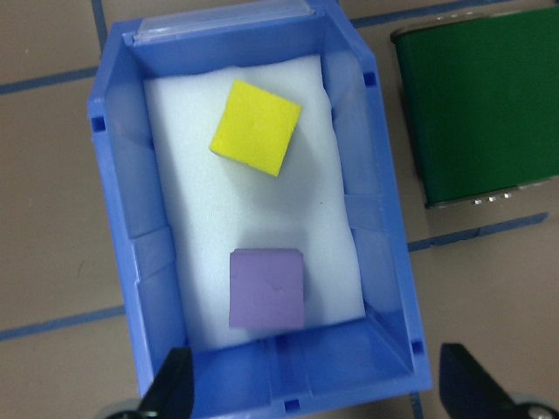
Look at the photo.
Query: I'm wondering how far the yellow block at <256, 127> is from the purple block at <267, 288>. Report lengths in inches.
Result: 5
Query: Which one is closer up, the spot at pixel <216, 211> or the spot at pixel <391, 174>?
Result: spot at pixel <391, 174>
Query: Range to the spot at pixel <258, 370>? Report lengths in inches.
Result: 13
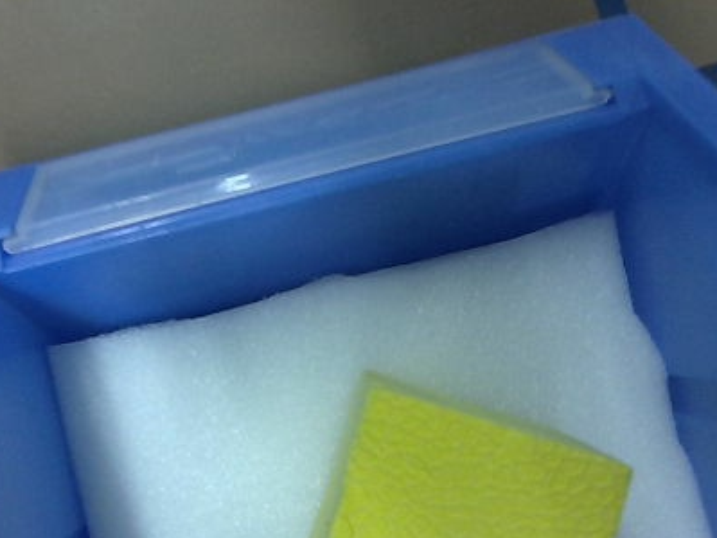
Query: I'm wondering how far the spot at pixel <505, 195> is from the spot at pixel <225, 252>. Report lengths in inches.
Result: 3
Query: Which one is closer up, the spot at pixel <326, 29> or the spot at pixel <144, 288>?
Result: spot at pixel <144, 288>
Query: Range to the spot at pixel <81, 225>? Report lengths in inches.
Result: 8
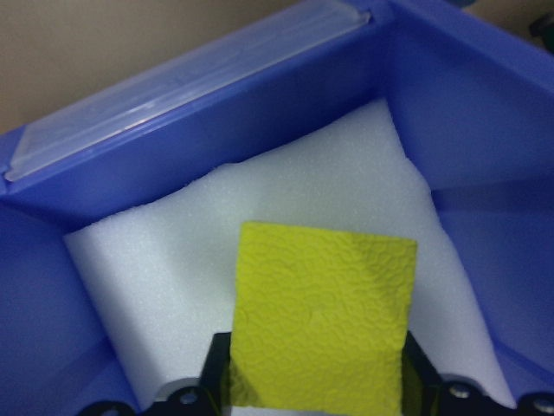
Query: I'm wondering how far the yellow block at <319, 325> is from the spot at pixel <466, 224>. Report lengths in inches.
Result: 4
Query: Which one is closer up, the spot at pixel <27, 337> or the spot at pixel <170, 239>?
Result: spot at pixel <27, 337>
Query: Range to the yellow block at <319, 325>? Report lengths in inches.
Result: 5
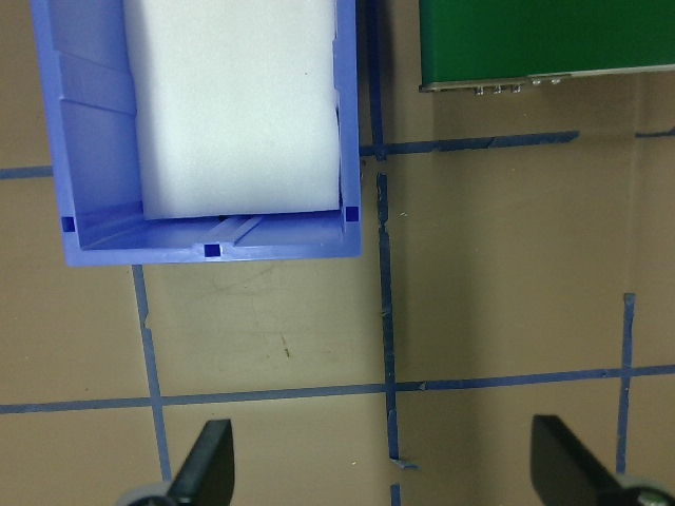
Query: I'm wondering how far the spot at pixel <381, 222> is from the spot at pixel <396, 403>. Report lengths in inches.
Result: 7
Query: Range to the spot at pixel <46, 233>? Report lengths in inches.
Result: 18
